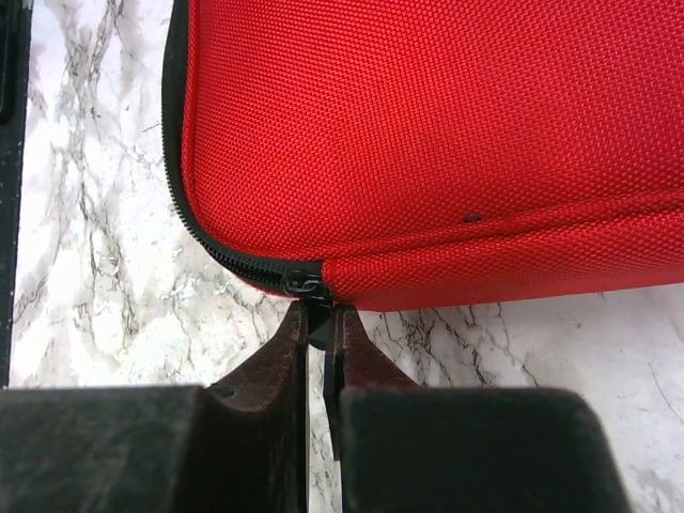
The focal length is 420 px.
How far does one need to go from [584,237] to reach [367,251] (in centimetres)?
6.0

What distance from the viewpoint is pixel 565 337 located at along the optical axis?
18.5cm

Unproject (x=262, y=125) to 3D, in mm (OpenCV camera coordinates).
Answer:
(-27, -44, 140)

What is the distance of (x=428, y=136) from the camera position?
0.12 m

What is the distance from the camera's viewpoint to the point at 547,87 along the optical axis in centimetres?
11.5

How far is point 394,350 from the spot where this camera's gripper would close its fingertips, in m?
0.07

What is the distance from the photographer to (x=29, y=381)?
289 millimetres

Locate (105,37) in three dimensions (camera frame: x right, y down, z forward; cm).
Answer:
(-18.7, -17.3, 32.6)

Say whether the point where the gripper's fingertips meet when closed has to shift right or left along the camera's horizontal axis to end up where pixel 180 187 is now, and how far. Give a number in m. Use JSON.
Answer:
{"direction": "left", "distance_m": 0.052}

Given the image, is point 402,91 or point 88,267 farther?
point 88,267

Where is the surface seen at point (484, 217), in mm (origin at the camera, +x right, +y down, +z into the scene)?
(40, -12, 119)

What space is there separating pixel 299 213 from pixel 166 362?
0.17 m

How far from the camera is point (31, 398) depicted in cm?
3.4

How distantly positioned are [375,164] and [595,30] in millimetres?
69

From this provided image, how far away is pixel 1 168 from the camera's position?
1.124 ft

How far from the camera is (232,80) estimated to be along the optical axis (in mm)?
147

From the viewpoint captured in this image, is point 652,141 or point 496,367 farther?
point 496,367

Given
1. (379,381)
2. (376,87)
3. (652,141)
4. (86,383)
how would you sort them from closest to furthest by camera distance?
(379,381) → (652,141) → (376,87) → (86,383)

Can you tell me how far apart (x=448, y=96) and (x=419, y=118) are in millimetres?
10

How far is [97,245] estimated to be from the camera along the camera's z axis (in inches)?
11.38

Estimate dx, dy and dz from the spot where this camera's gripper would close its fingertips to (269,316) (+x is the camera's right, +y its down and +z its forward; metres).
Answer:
(-0.035, 0.014, 0.086)

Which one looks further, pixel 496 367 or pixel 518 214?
pixel 496 367

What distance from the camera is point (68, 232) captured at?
0.30 metres

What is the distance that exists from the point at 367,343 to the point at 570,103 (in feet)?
0.28

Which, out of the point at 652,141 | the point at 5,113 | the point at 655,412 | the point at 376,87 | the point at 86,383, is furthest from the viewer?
the point at 5,113

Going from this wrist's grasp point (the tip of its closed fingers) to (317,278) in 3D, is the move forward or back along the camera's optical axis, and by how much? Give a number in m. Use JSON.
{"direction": "back", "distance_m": 0.018}

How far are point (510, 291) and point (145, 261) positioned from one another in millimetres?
229
